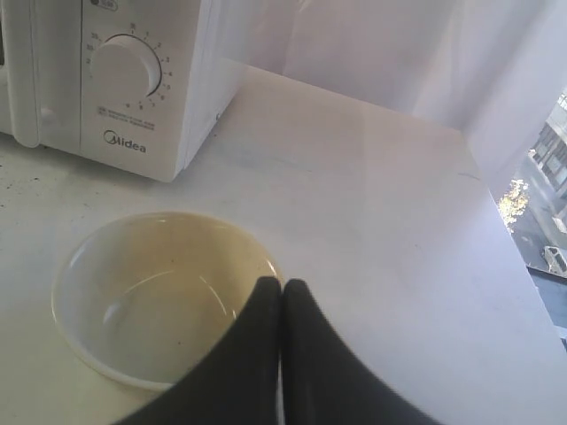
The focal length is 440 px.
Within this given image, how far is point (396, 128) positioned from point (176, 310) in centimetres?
47.1

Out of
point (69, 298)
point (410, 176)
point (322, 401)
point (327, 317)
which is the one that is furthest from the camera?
point (410, 176)

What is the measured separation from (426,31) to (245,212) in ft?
1.555

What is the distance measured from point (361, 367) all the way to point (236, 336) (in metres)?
0.024

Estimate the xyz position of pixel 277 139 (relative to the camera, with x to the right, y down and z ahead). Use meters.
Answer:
(-0.006, -0.066, 0.530)

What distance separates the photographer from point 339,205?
44.8 centimetres

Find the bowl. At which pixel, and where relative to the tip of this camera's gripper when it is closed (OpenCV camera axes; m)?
(159, 291), offset (-0.082, 0.034, 0.177)

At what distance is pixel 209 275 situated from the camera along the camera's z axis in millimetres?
305

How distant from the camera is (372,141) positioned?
597 millimetres

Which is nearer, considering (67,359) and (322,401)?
(322,401)

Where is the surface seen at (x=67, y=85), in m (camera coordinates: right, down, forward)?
(-0.161, -0.081, 0.330)

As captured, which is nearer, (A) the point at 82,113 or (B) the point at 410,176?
(A) the point at 82,113

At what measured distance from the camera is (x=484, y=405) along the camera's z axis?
296 millimetres

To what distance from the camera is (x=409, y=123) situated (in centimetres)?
68.6

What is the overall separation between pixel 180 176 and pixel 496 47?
0.549m

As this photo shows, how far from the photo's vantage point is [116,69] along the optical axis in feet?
1.016

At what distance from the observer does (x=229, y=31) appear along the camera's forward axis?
41.0 centimetres

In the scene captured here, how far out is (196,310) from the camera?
0.293 meters
